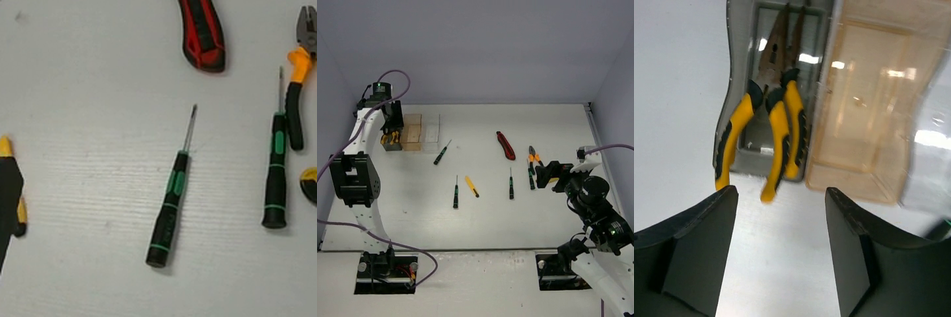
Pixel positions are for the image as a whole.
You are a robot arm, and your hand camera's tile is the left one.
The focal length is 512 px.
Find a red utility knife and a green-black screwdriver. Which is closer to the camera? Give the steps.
Red utility knife: pixel (199, 12), depth ≈ 48.7 cm
Green-black screwdriver: pixel (172, 210), depth ≈ 40.8 cm
Compare the depths: 40.8 < 48.7
Closer: green-black screwdriver
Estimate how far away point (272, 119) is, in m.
0.434
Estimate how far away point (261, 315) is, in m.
0.364
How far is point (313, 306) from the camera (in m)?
0.358
